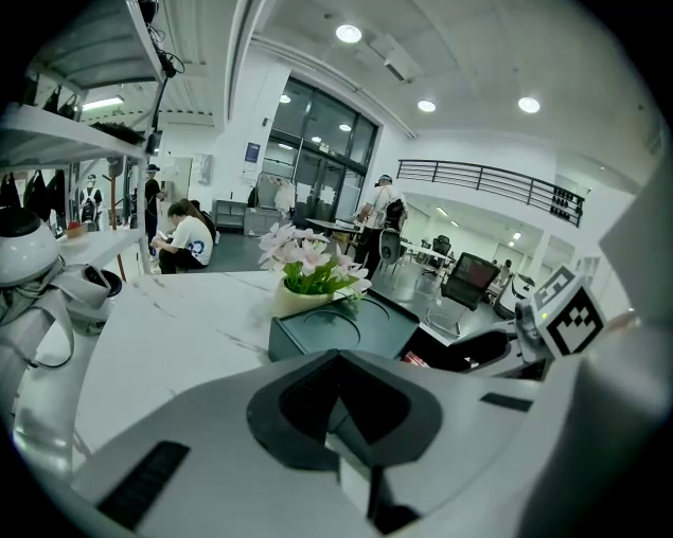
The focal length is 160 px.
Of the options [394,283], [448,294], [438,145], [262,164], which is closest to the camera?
[448,294]

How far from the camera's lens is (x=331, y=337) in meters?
0.207

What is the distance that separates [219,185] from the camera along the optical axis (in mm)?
2916

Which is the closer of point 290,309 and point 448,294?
point 290,309

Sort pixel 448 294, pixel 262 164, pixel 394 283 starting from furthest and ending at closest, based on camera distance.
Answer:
pixel 262 164, pixel 394 283, pixel 448 294

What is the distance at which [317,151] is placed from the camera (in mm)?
4063

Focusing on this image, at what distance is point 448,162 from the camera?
156.69 inches

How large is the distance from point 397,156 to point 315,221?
5.135m

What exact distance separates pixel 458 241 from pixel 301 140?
6.389 meters

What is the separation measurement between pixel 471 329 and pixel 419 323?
8.405ft

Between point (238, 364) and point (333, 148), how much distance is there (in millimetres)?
5624

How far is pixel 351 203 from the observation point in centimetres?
549.3

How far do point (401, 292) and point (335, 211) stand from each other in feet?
12.272

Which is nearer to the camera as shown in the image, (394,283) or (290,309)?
(290,309)

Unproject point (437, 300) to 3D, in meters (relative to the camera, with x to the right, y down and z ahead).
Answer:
(1.851, 0.573, 2.642)

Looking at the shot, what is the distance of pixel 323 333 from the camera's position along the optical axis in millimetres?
210

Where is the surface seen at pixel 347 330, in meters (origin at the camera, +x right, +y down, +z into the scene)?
(0.016, 0.091, 0.227)

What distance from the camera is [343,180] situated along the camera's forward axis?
494.8 cm

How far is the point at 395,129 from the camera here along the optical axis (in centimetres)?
454.0

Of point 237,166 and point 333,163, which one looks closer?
point 237,166

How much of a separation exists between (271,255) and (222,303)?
6.45 inches

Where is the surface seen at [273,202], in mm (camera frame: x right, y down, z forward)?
(-1642, -1749, 3892)

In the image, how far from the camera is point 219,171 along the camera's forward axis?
9.150 feet
